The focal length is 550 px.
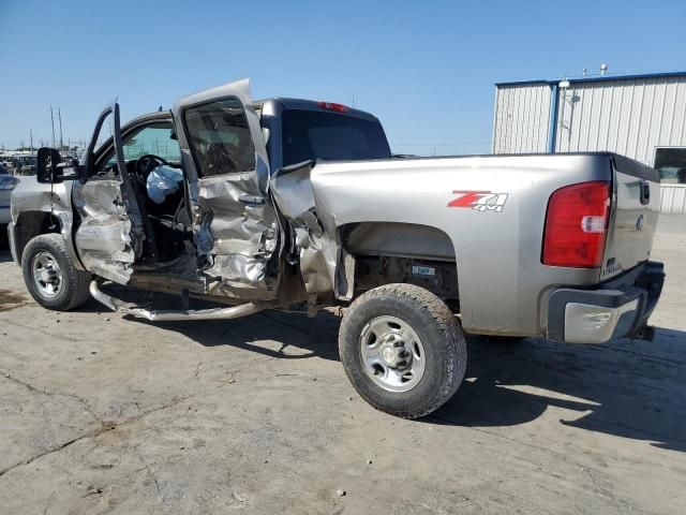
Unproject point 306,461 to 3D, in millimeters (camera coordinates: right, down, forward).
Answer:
(-199, 1100, 2967)

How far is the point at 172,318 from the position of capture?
469 centimetres

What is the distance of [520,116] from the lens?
19.5 m

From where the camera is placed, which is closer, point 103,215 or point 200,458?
point 200,458

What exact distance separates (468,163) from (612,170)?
0.73 meters

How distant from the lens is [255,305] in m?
4.32

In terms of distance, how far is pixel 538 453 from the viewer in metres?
3.08

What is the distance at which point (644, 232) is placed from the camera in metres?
3.61

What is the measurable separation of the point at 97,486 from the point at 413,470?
1586 mm

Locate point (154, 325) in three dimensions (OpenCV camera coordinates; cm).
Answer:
(-187, 68, 547)

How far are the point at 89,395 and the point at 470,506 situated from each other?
264 cm

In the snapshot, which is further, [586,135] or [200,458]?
[586,135]

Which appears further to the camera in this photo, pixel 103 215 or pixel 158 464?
pixel 103 215

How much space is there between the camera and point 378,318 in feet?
11.5

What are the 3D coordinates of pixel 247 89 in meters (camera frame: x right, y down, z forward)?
(-0.69, -1.21, 3.96)

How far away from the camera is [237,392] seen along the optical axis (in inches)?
153

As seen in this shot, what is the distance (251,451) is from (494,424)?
1.50 meters

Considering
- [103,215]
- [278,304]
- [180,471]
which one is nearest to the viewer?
[180,471]

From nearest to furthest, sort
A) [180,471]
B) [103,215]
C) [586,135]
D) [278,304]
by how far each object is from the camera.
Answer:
[180,471], [278,304], [103,215], [586,135]

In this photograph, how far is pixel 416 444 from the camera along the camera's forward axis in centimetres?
316

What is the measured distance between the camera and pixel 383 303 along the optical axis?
3.43m

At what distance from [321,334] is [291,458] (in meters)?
2.26

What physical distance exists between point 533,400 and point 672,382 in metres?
1.22
